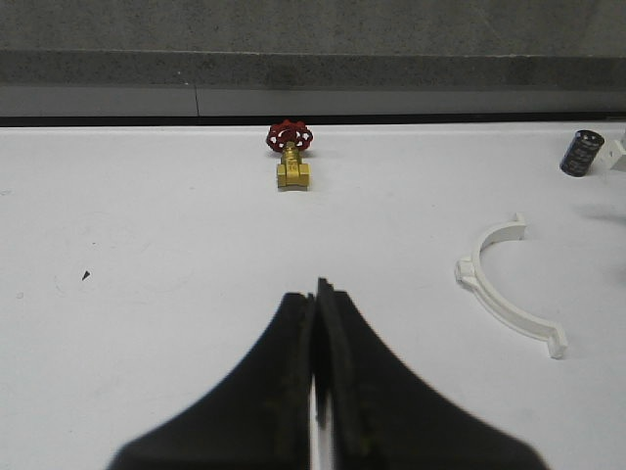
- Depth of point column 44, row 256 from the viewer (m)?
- approx. 0.432 meters
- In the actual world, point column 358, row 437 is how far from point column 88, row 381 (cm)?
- approx. 34.6 centimeters
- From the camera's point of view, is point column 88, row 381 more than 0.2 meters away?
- yes
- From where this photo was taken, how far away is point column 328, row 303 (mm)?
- approx. 114 millimeters
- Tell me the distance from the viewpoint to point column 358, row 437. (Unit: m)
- approx. 0.064 meters
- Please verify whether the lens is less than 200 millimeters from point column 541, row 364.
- no
